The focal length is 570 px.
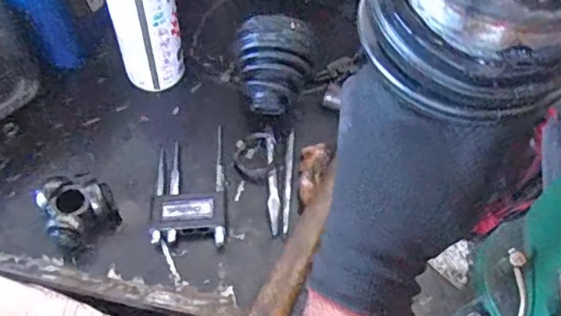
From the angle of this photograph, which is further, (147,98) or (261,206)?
(147,98)

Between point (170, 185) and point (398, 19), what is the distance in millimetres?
415

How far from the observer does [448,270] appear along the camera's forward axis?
537mm

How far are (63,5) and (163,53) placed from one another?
0.389 feet

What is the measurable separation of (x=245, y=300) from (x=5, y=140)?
316 mm

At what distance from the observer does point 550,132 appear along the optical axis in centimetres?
54.0

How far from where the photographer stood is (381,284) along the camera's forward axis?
0.843 ft

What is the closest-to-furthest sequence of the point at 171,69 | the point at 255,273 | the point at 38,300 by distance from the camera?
the point at 255,273 → the point at 171,69 → the point at 38,300

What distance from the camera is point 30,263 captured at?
1.769ft

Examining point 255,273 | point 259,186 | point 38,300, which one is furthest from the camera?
point 38,300

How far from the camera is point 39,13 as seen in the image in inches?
23.89

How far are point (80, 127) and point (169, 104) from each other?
0.099 meters

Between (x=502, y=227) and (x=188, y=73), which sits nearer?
(x=502, y=227)

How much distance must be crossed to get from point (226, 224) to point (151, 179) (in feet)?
0.320

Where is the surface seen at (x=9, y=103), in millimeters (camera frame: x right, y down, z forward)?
(-291, -58, 622)

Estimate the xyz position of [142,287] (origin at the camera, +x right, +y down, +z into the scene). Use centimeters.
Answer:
(-12.8, 12.0, 52.8)

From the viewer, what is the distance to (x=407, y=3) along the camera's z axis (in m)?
0.197

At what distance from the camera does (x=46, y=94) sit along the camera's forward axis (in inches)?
25.09

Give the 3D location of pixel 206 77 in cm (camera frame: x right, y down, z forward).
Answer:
(-8.7, -9.4, 67.1)

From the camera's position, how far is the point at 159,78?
0.644 metres

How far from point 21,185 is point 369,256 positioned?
0.451 m

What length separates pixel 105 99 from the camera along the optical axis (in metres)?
0.651
